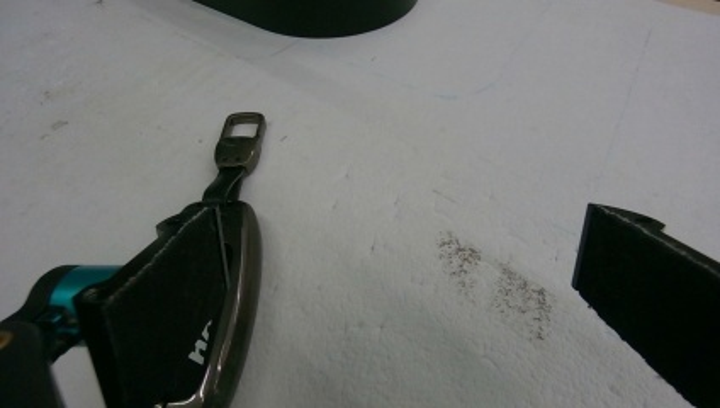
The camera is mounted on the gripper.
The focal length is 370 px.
is the spot at x=384, y=175 closer than 10 cm to the camera Answer: no
Find the distance between the spot at x=532, y=167 and the camera. I need it in centimetres. Answer: about 18.4 cm
Tell me if the spot at x=333, y=332 is beyond 32 cm from the camera. Answer: no
